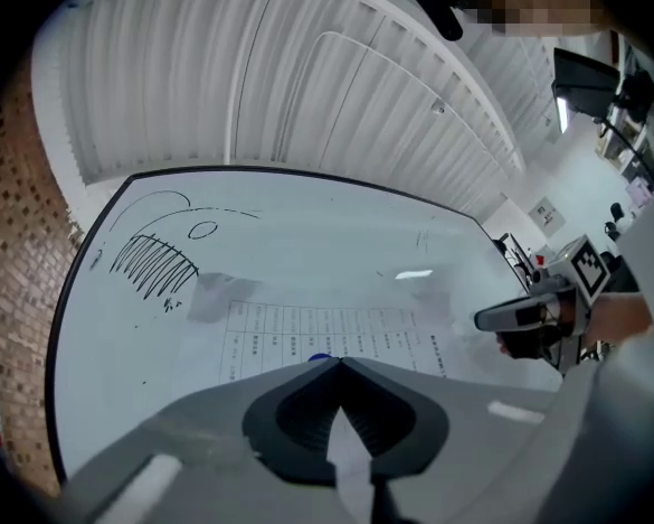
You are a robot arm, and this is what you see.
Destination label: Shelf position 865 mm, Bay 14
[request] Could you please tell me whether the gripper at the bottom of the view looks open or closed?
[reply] Closed, or nearly so
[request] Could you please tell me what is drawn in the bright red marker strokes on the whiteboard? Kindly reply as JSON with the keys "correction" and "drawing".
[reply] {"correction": "The strokes are black, not bright red", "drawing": "a row of slanted loops or scribbles, with some curved lines and a small oval"}
[request] In three-dimensional space, how far apart are pixel column 225, row 297 and the paper @ column 309, row 329?
[reply] 0.081 meters
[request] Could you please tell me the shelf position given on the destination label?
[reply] 865 mm
[request] Is pixel column 427, row 364 more remote from the camera than pixel column 388, row 220?
[reply] No
[request] Report the depth value at pixel column 181, row 333.
[reply] 0.105 meters
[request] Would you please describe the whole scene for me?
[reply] A white board with a dark edge fills much of the view, with black scribbles and a sheet printed with a table on it. A dark gripper is in the foreground, and on the right a hand is near another dark device with a black-and-white square marker. Ridged white panels stand behind the board, and a brown, tile-patterned surface is visible on the left.
[request] Give me the range from the camera to the paper @ column 309, row 329.
[reply] 0.141 meters
